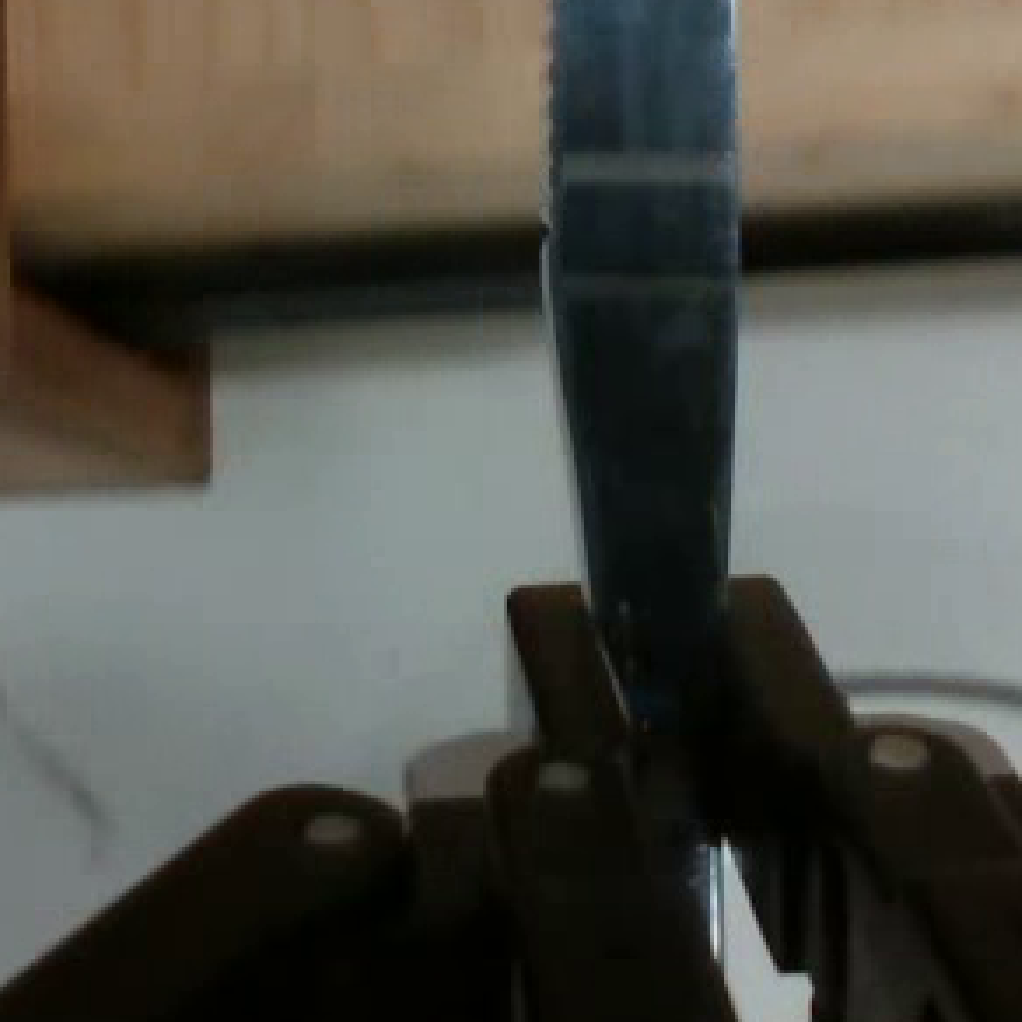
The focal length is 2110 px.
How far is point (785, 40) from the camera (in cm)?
27.5
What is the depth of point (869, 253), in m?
0.324
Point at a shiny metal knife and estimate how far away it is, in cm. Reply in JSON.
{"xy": [645, 260], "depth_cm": 17.2}
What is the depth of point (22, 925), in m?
0.401
